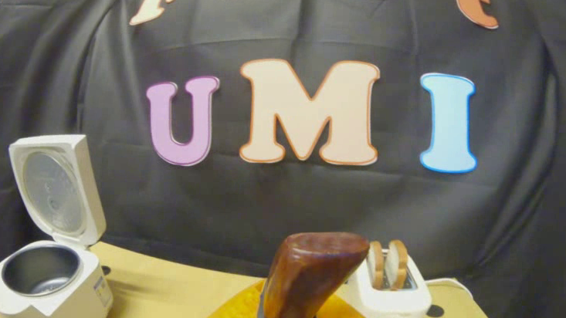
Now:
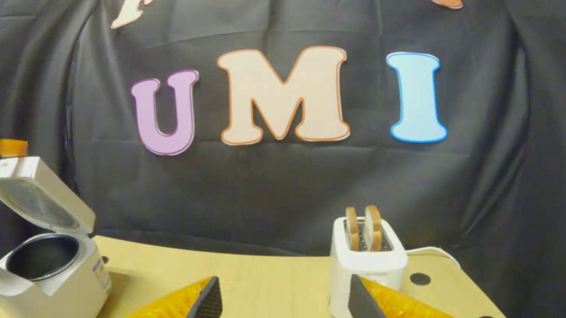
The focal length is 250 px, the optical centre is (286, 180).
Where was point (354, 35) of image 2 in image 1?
[389, 51]
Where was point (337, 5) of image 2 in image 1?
[372, 16]
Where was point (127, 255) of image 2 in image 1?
[131, 267]
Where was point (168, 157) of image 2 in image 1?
[181, 167]
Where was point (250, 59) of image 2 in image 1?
[277, 70]
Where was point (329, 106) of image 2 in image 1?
[357, 127]
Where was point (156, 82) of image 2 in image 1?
[173, 86]
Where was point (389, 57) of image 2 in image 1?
[424, 78]
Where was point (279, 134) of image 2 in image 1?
[303, 154]
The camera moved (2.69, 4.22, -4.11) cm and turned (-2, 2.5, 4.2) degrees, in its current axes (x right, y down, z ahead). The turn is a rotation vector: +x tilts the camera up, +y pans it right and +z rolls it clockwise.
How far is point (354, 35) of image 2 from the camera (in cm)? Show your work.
Same point in image 1: (389, 51)
Lens distortion: too large to triangulate
Depth ≈ 58.6 cm
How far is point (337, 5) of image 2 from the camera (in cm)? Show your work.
Same point in image 1: (372, 16)
Lens distortion: too large to triangulate
Depth ≈ 56.5 cm
